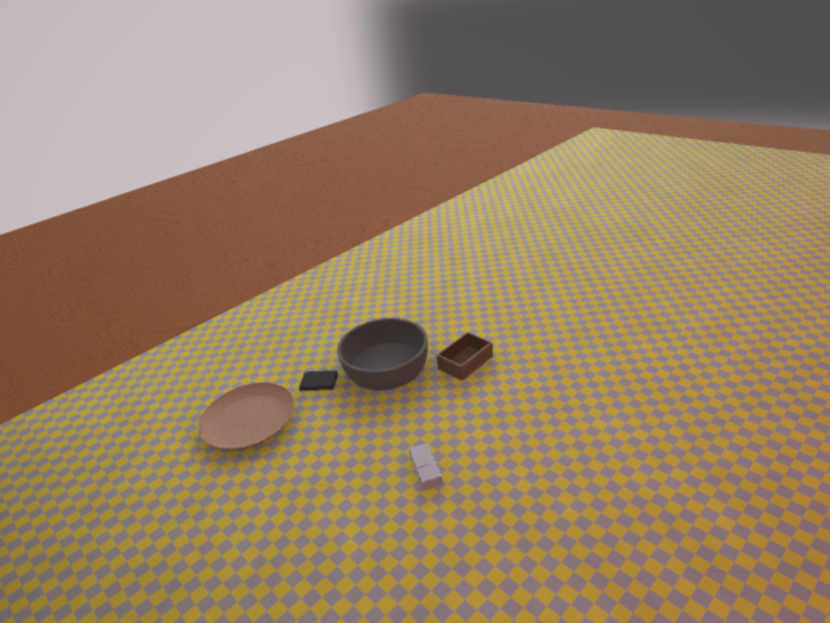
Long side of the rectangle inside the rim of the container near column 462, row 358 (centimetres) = 7.0
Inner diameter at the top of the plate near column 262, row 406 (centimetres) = 13.4
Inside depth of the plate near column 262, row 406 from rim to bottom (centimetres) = 1.2
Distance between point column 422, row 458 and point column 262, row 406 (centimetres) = 27.6
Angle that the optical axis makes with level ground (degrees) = 32
